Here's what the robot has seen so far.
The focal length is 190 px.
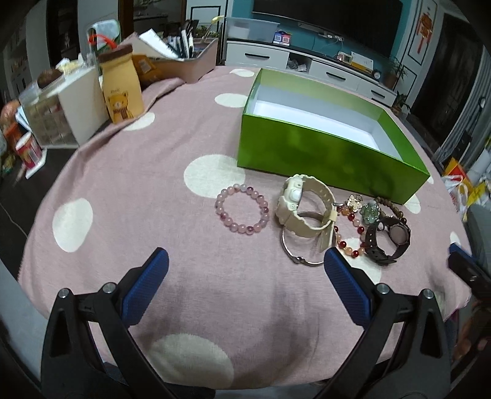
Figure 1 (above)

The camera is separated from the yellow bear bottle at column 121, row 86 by 22.0 centimeters.
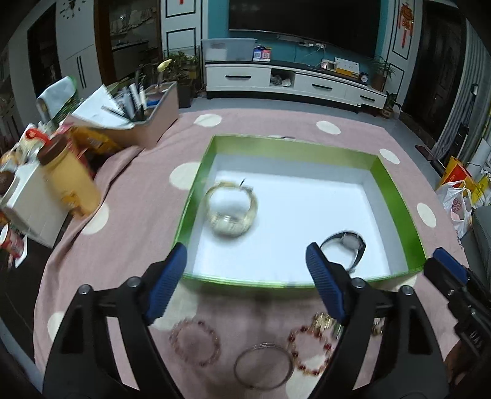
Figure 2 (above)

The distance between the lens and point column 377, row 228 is 24.5 centimeters.
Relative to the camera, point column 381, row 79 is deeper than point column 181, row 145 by 115.0 centimeters.
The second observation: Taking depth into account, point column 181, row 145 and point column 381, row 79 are 247.5 centimeters apart.
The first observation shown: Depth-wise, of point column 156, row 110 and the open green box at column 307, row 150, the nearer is the open green box at column 307, row 150.
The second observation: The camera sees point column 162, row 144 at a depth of 37.3 centimeters.
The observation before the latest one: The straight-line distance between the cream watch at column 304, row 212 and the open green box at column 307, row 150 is 6.5 centimeters.
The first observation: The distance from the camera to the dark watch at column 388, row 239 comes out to 18.8 centimeters.
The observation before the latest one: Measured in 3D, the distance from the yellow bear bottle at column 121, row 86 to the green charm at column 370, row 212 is 40.9 centimeters.
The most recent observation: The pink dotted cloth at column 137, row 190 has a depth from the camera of 28.2 centimeters.
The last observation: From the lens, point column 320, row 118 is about 49.6 centimeters away.
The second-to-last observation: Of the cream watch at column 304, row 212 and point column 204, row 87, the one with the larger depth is point column 204, row 87.
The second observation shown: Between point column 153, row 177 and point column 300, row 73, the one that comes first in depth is point column 153, row 177.
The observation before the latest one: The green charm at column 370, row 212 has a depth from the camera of 19.9 centimeters.
